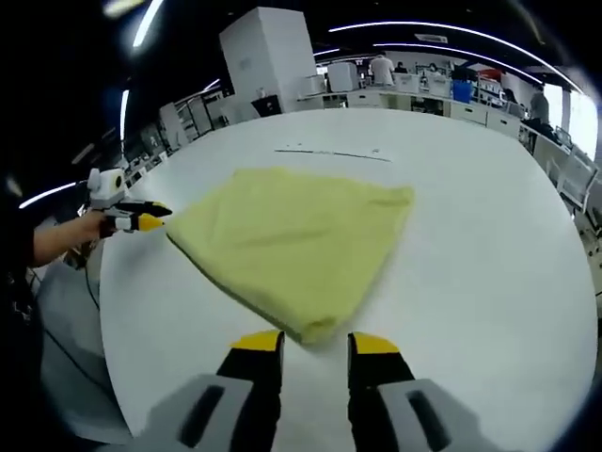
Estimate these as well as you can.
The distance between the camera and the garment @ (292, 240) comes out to 21.7 centimetres.
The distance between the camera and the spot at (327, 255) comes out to 19.2 centimetres.
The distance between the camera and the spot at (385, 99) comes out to 175.7 centimetres.
